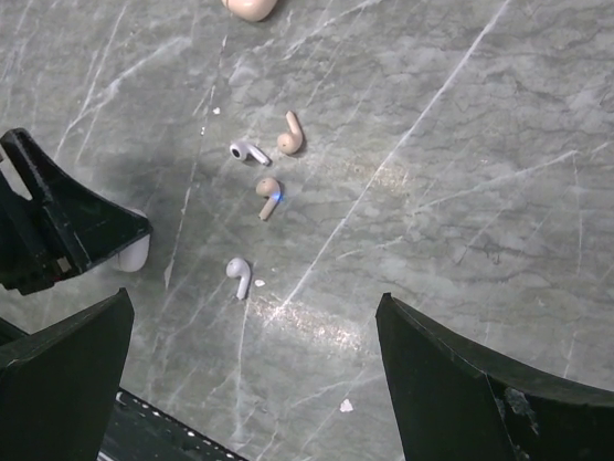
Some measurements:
1. Measured only along the gripper's pointing direction, how far away from the fingertips is the earbuds at x=267, y=194?
It's 15 cm.
